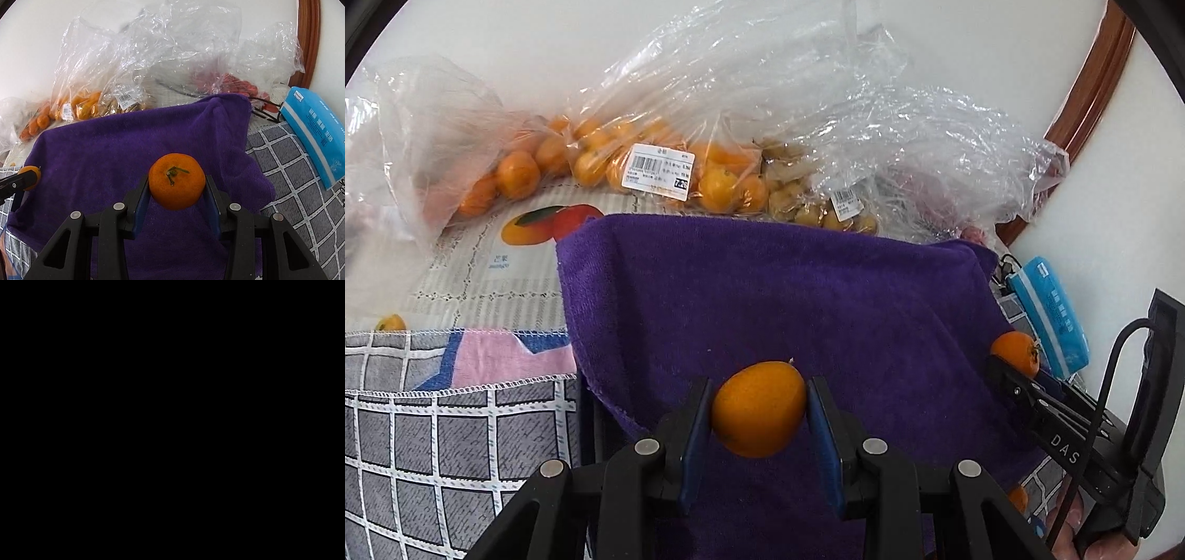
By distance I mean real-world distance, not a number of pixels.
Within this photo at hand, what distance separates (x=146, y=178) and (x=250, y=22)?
1.309 feet

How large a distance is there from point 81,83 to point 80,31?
0.114 metres

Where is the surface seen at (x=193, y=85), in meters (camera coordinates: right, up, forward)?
(0.033, 0.088, 0.225)

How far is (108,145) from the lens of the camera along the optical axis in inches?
8.28

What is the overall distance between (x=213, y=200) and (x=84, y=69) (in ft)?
1.058

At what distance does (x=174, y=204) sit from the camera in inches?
3.61

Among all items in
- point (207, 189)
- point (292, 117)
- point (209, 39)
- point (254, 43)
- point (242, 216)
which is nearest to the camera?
point (242, 216)

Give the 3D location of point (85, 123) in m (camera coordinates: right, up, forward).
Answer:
(-0.141, 0.027, 0.211)

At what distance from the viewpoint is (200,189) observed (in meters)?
0.096

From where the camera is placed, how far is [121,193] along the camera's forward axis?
6.15 inches

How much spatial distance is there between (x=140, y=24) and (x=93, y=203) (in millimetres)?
304

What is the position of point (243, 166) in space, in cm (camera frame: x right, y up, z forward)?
(6.6, -2.4, 12.5)

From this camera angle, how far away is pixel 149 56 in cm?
19.7

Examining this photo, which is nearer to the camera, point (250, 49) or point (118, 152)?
point (118, 152)

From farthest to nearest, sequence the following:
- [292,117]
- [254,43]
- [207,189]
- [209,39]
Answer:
1. [254,43]
2. [292,117]
3. [209,39]
4. [207,189]

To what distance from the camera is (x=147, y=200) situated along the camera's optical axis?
9.4cm

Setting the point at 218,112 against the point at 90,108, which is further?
the point at 90,108

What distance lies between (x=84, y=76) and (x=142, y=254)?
320 mm

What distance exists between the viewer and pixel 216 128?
171mm

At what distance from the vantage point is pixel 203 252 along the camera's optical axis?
0.341 feet

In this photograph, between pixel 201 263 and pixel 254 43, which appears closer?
pixel 201 263

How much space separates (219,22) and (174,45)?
0.069 m

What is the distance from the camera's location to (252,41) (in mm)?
246
